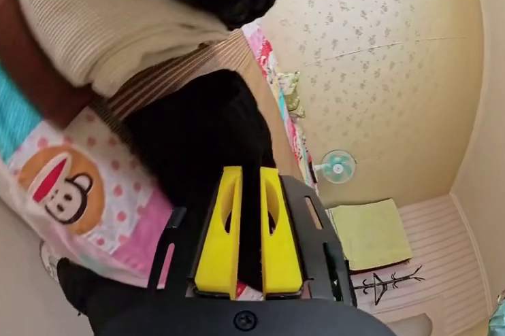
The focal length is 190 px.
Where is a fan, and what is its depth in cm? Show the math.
Location: (338, 165)
Edges: (325, 155), (349, 179)
Size in pixels = √((349 - 325)² + (179 - 155)²) = 34 px
Actual size ≈ 41.8 cm
Depth = focal length × actual size / size in pixels = 190 × 41.8 / 34 = 233.6 cm
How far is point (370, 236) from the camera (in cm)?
267.3
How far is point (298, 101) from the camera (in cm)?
185.7
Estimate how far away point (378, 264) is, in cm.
235.0
